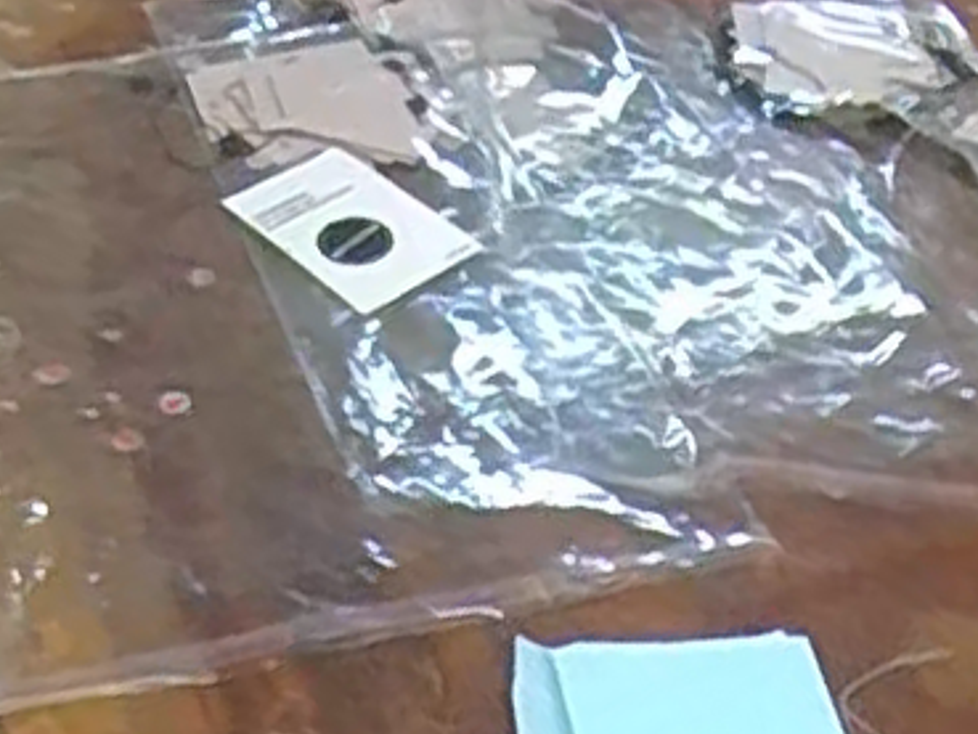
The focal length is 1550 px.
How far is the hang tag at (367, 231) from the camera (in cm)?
62.0
